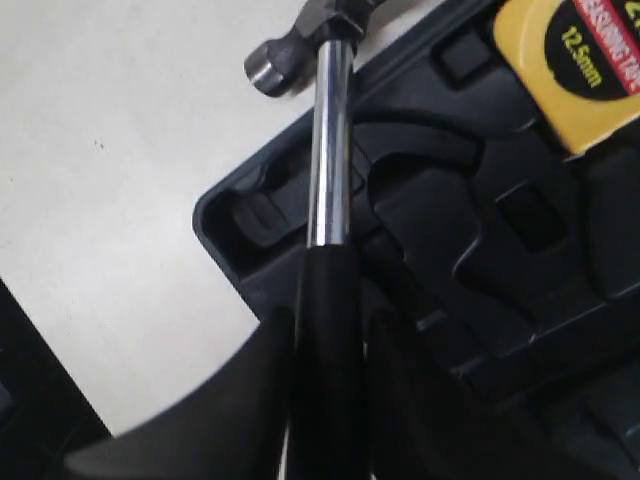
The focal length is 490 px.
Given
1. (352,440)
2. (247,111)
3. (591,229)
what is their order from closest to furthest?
(352,440), (591,229), (247,111)

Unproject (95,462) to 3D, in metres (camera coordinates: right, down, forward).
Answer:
(-0.024, 0.026, 0.054)

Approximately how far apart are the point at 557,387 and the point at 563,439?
21 mm

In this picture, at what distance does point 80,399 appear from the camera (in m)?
0.296

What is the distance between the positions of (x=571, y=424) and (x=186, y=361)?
185 mm

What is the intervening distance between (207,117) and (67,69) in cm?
7.9

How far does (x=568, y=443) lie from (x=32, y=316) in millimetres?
282

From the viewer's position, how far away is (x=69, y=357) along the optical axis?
28.9 cm

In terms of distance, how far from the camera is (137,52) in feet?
0.773

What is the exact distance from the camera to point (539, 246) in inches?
7.00

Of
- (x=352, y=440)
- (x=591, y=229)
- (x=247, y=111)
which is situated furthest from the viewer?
(x=247, y=111)

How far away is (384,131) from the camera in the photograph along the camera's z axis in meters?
0.183

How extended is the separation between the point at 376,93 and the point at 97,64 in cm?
14.6

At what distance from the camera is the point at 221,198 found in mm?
215

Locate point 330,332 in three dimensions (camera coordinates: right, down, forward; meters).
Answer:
(0.003, 0.026, 0.111)

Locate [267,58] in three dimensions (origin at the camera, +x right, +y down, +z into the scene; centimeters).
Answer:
(-2.0, -6.2, 19.1)

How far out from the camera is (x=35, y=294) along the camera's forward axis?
0.937 feet

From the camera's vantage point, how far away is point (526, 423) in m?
0.194

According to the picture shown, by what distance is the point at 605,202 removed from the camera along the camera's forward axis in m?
0.168

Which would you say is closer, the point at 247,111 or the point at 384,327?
the point at 384,327

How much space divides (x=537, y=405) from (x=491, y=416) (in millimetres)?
139

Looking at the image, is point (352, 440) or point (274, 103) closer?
point (352, 440)

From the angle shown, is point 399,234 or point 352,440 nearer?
point 352,440
